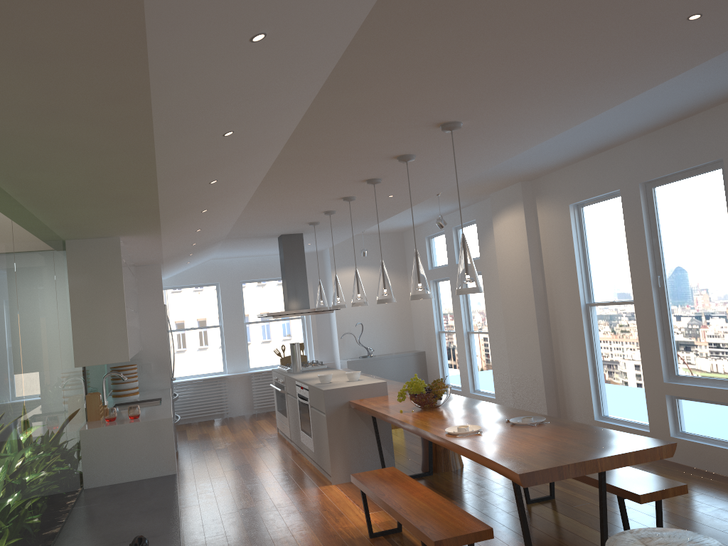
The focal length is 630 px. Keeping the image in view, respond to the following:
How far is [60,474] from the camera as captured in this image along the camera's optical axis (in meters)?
3.94

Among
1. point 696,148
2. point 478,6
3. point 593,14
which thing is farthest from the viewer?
point 696,148

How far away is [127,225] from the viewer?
176 inches

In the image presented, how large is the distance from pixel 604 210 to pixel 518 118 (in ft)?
8.74

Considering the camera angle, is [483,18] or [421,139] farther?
[421,139]

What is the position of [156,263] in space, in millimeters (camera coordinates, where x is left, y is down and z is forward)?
(2394, -111, 7284)

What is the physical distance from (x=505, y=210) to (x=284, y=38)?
5.44 m

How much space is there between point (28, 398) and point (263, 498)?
2.60 metres

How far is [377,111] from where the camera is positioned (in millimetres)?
3285

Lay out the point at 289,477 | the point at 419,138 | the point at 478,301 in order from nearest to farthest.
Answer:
the point at 419,138 → the point at 289,477 → the point at 478,301

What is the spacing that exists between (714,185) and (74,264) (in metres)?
4.88

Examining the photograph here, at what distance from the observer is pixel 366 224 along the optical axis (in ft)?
25.2

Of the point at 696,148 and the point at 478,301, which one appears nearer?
the point at 696,148

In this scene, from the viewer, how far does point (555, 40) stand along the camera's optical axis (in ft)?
8.46

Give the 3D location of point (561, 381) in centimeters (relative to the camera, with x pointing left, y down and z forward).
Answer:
(-207, 114, 662)

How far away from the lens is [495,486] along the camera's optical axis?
16.5ft

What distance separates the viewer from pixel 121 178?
3098 mm

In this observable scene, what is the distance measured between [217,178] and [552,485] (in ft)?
10.5

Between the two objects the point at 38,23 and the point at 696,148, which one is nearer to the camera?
the point at 38,23

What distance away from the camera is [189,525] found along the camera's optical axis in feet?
15.8

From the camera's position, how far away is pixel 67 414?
438 centimetres

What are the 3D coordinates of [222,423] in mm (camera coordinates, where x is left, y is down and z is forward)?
(2139, 2268, 9510)

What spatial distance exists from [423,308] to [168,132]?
25.6 feet
